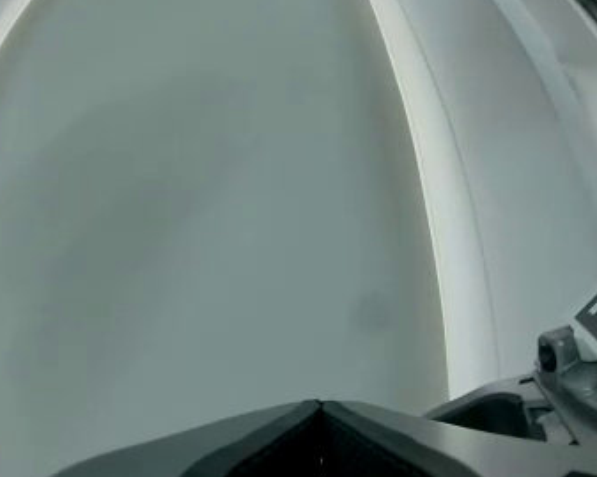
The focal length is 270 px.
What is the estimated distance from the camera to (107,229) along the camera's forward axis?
11.45 inches

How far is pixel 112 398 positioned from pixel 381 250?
394mm

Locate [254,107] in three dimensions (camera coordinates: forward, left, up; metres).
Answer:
(0.346, 0.060, 0.176)

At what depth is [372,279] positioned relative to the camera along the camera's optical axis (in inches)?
13.57

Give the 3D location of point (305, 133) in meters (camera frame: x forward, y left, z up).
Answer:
(0.344, -0.008, 0.137)

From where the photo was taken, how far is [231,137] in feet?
1.082

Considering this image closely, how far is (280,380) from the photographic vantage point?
0.295 metres

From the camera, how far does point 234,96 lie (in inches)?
13.66

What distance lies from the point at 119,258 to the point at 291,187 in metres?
0.223

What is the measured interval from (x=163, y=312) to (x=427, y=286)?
35.5 centimetres

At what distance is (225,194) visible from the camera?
1.041 feet

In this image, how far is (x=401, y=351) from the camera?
32.6 centimetres

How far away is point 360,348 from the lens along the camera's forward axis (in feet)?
1.048

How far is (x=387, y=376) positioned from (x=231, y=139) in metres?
0.369

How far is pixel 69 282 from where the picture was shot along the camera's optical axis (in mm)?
271

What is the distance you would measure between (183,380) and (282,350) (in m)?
0.126

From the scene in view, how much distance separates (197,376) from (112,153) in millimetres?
300

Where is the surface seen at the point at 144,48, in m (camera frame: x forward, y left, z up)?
(0.357, 0.243, 0.304)
